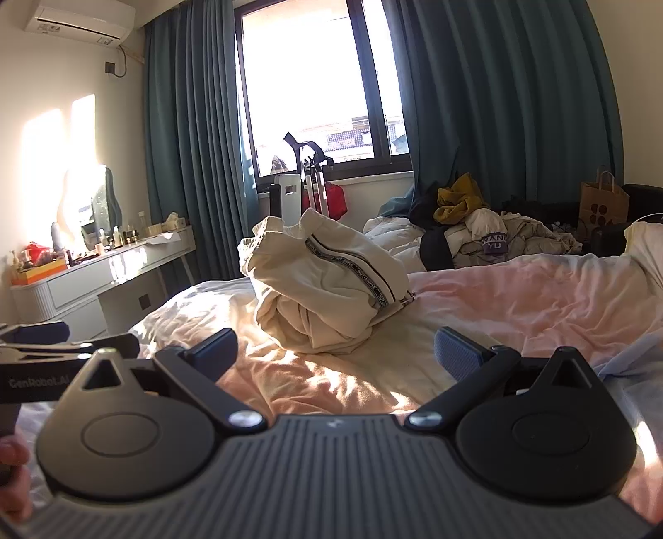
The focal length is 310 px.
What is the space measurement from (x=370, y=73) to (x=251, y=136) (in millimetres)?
871

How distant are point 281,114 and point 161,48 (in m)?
1.158

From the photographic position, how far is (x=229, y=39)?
1.568 metres

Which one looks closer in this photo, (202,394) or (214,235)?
(202,394)

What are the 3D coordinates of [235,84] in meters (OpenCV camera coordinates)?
(-0.640, -1.090, 1.648)

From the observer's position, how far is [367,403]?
355 millimetres

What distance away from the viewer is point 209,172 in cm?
183.7

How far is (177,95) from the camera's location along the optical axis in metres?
1.712

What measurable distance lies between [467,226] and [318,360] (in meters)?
0.960

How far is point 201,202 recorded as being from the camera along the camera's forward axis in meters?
1.894

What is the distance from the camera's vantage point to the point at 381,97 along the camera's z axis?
1.705m

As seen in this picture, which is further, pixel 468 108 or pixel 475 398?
pixel 468 108

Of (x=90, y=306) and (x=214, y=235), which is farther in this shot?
(x=214, y=235)

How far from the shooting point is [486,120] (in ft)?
4.698

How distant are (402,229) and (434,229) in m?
0.154

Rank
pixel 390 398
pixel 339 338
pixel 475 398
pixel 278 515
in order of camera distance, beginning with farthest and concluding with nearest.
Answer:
pixel 339 338 → pixel 390 398 → pixel 475 398 → pixel 278 515

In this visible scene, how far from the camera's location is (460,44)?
132.1cm

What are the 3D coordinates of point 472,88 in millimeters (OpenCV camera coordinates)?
(738, -926, 1385)

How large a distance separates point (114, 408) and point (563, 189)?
6.571ft

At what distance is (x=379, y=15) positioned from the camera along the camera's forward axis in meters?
1.530

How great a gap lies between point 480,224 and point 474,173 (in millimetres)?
539

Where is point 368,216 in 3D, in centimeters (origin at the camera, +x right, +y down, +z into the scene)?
(18.1, -24.1, 176.4)

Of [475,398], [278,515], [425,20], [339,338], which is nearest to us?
[278,515]
